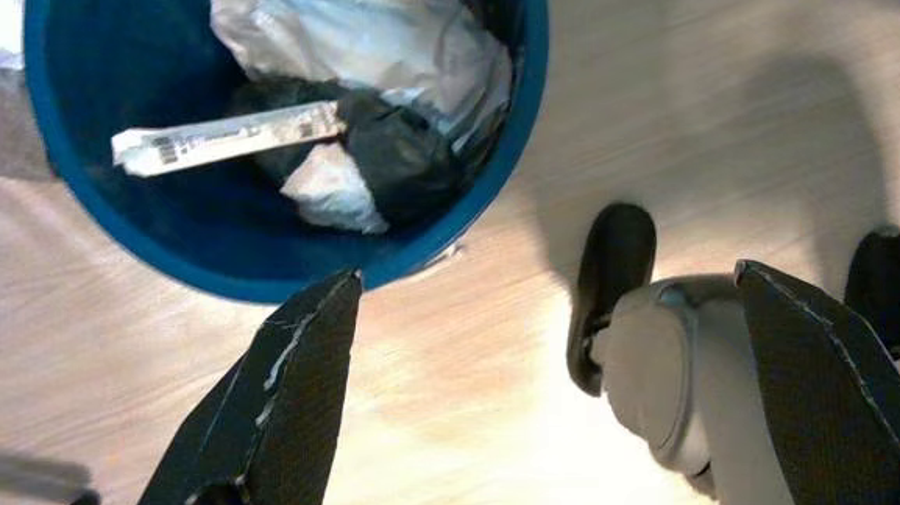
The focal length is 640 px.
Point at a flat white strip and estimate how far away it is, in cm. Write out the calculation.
Location: (226, 137)
Edges: (112, 157), (345, 123)
Size in the image = √((345 - 112)² + (157 - 123)²) = 235 px
Actual size ≈ 14.5 cm
Distance = focal length × actual size / size in the image = 640 × 14.5 / 235 = 39.5 cm
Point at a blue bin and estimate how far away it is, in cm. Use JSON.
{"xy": [156, 236], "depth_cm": 36.0}
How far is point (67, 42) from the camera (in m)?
0.366
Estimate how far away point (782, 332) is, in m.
0.095
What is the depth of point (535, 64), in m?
0.350
